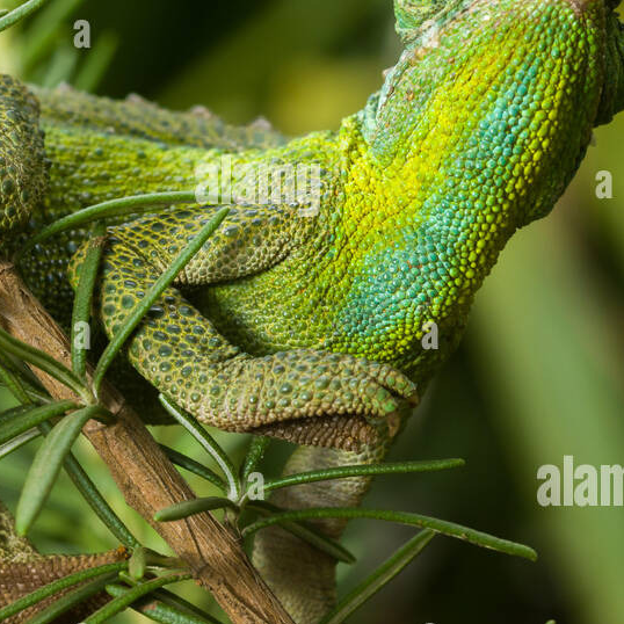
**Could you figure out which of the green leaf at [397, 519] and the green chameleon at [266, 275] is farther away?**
green chameleon

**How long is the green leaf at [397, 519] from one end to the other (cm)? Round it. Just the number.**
3

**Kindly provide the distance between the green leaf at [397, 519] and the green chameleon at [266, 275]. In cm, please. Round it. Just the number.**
5

